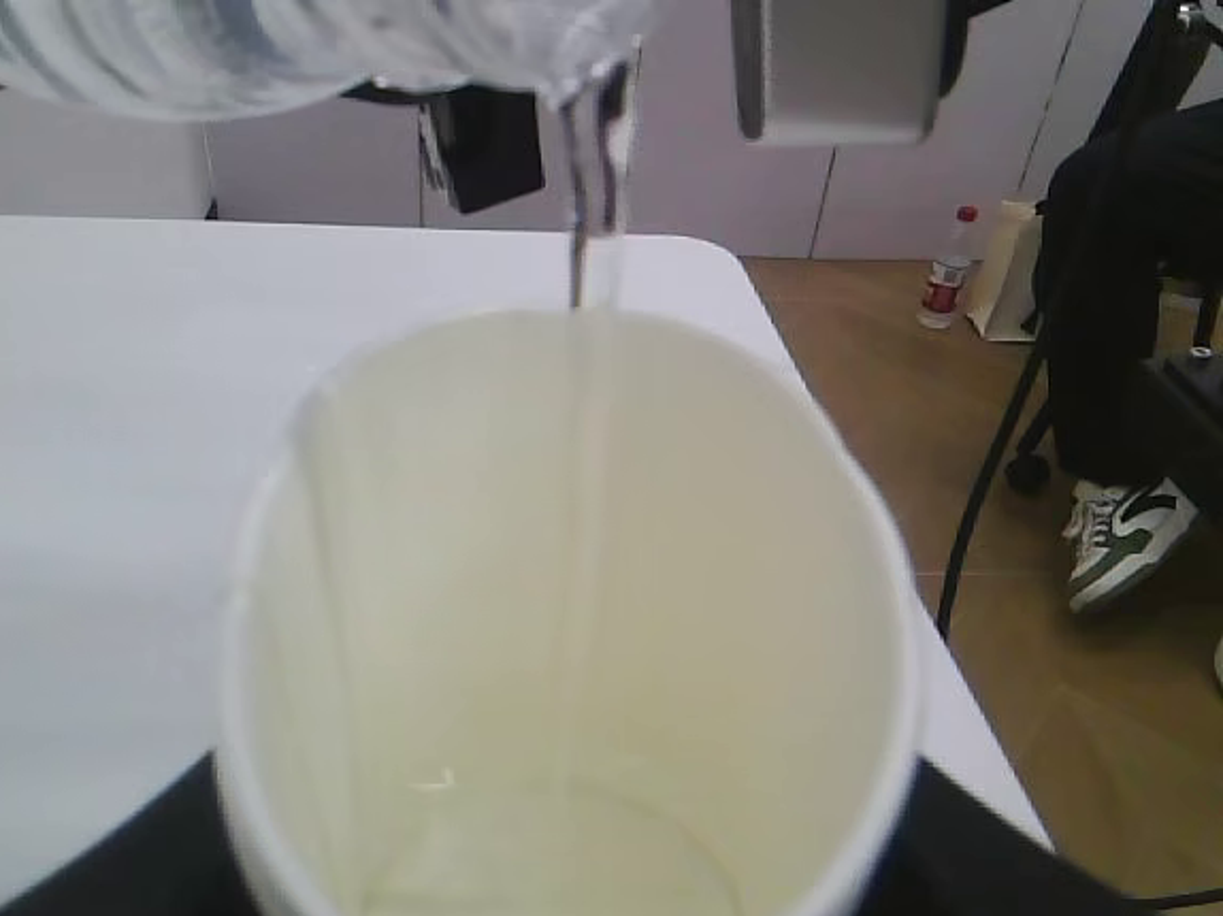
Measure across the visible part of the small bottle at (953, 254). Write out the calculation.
Real size ≈ 25.4 cm
Edge pixels: (934, 326), (966, 207)
Size in pixels = √((966 - 934)² + (326 - 207)²) = 123 px
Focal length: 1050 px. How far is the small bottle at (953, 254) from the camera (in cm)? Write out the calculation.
Depth = focal length · real size / size in pixels = 1050 · 25.4 / 123 = 216.8 cm
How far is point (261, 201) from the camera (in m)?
2.049
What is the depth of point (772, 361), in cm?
41.2
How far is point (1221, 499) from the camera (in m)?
0.322
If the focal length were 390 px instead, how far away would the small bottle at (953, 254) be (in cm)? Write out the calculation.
Depth = focal length · real size / size in pixels = 390 · 25.4 / 123 = 80.5 cm
